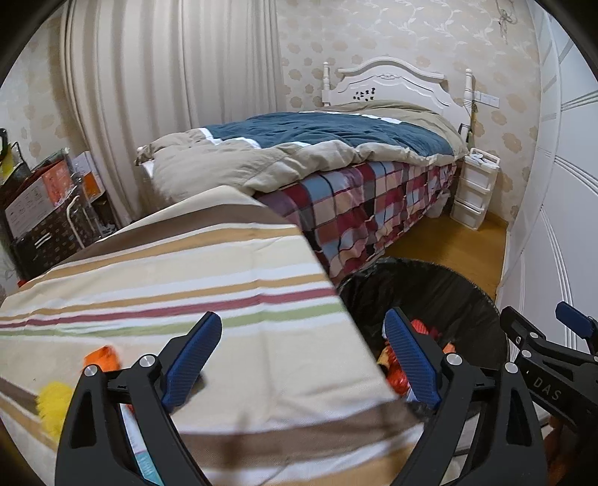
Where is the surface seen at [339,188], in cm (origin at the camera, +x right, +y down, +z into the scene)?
(9.6, -15.3, 53.8)

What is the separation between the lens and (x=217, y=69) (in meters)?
1.446

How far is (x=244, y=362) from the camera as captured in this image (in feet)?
0.518

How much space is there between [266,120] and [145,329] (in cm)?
146.1

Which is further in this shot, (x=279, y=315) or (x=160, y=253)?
(x=160, y=253)

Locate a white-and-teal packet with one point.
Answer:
(140,445)

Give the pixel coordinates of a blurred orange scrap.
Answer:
[103, 358]

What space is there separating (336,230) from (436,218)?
4.387 feet

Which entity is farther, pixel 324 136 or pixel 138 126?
pixel 138 126

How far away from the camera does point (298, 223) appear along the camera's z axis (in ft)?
1.587

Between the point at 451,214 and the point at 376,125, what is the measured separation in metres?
0.983

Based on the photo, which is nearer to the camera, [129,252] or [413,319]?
[129,252]

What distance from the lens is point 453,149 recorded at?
1.094m

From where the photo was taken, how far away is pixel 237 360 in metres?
0.159

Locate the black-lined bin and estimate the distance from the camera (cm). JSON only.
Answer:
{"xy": [467, 299], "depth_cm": 29.5}

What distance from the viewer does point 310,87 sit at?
2.122 meters

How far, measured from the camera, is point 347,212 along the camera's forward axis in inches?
23.22

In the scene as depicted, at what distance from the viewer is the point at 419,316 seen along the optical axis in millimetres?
351

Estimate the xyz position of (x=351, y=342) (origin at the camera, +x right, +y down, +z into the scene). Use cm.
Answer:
(4.1, 7.2, 17.0)

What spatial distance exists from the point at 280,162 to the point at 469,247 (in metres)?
1.433
